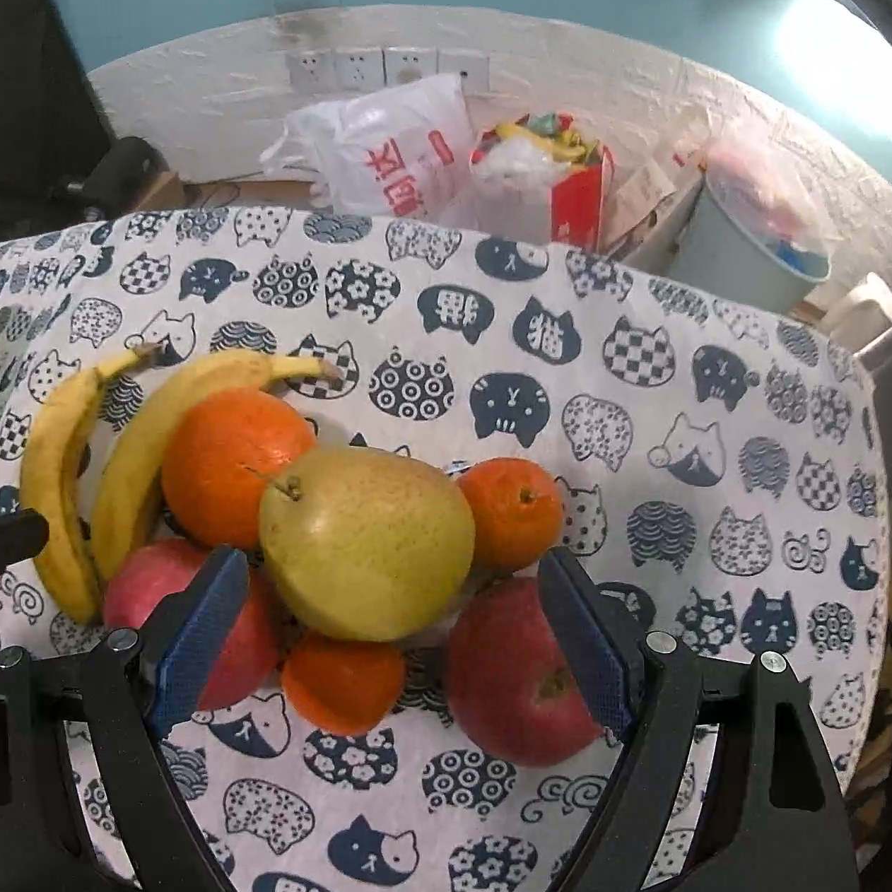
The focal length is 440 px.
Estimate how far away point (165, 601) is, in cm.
8.3
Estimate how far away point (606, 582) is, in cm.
17.7
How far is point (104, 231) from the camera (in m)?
0.262
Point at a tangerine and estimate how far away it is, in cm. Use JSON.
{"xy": [511, 512], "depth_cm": 15.3}
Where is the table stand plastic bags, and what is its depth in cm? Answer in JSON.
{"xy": [391, 145], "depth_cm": 51.7}
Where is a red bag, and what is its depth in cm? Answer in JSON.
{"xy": [555, 176], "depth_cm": 42.3}
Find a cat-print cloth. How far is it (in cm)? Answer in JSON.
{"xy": [624, 420], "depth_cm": 19.8}
